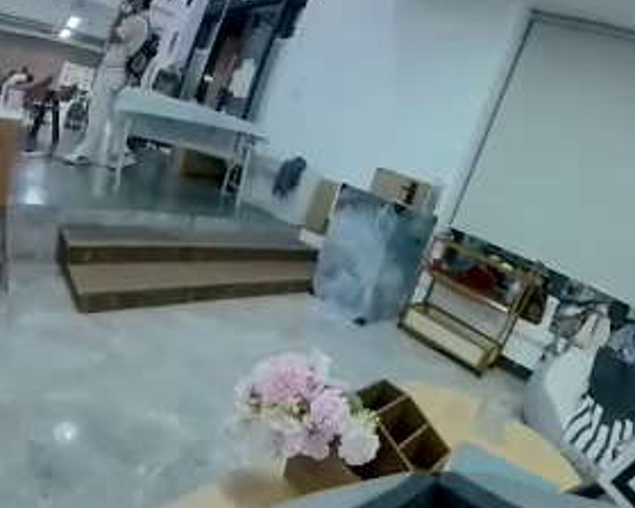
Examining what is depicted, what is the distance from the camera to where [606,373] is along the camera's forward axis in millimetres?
1367

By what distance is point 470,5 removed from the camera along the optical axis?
2301 millimetres

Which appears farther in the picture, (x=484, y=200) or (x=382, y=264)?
(x=484, y=200)

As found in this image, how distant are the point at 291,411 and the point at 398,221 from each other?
1.801 m

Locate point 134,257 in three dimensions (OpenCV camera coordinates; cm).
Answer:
(-105.5, 0.2, 201.4)

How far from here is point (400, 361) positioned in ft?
6.070

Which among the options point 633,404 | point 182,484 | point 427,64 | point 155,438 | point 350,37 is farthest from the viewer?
point 350,37

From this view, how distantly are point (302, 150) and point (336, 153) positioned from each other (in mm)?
460

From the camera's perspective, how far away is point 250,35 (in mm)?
4983

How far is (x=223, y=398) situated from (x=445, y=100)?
8.029 feet

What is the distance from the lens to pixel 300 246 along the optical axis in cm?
293.0

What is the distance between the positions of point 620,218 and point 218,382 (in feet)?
8.141

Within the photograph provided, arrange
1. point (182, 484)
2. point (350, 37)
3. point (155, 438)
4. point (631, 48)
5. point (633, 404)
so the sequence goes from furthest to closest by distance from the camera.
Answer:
point (350, 37) → point (631, 48) → point (633, 404) → point (155, 438) → point (182, 484)

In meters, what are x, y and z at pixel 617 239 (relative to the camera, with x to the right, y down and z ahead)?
(1.908, -0.160, 1.666)

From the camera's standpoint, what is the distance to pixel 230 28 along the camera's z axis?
5.413m

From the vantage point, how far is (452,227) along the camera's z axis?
250.6 centimetres

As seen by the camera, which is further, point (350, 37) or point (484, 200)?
point (350, 37)

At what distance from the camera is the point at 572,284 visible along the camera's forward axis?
187.9cm

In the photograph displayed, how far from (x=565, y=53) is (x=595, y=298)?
185.9cm

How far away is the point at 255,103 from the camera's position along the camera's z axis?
4700 mm

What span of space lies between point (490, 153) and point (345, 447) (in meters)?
2.540

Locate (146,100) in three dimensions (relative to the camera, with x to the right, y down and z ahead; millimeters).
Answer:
(-1327, -1145, 2575)

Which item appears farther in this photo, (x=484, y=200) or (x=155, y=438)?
(x=484, y=200)
